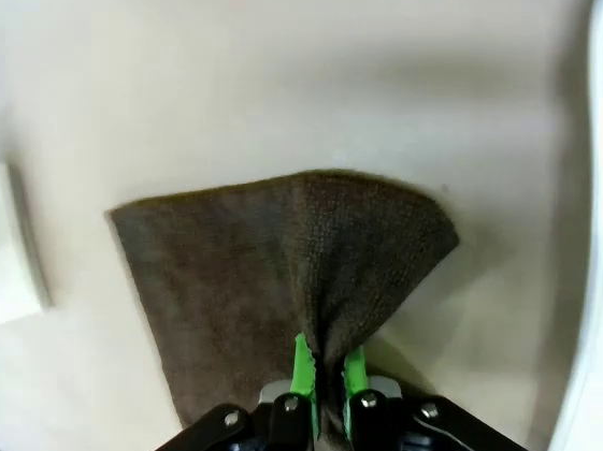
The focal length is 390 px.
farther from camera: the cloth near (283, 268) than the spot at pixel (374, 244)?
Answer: Yes.
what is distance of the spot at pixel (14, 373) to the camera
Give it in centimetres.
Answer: 30.2 cm.
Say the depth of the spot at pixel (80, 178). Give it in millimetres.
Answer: 192 mm.
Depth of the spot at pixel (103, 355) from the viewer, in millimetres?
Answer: 229 mm.
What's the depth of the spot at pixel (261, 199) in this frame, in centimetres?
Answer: 15.9 cm.
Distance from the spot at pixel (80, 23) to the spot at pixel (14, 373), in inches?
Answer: 13.2 in.
